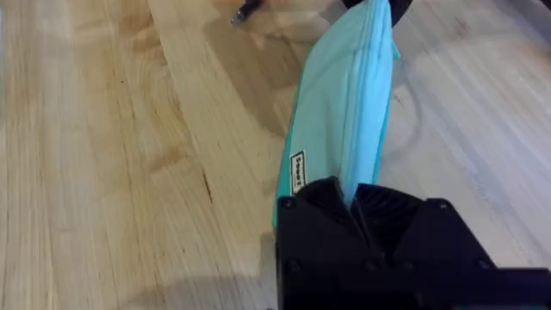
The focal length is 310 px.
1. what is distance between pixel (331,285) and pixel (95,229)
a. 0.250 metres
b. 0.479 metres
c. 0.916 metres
a
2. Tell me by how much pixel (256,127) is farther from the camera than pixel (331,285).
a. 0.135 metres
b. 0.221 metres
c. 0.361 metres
b
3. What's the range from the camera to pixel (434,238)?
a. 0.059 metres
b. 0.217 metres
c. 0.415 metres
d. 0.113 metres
d
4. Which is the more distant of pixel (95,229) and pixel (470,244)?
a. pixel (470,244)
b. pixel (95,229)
b
